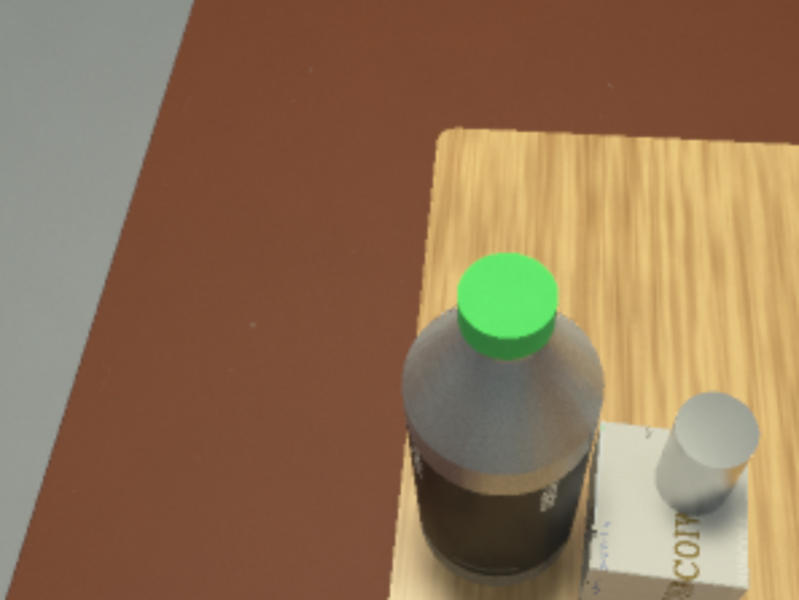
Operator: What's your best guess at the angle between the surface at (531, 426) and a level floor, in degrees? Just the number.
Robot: 59
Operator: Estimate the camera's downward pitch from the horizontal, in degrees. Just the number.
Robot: 57
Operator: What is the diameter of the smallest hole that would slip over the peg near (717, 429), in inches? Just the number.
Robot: 1.2
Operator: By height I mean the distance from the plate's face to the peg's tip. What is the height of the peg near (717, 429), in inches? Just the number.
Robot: 1.9
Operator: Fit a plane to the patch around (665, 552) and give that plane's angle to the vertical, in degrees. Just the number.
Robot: 90
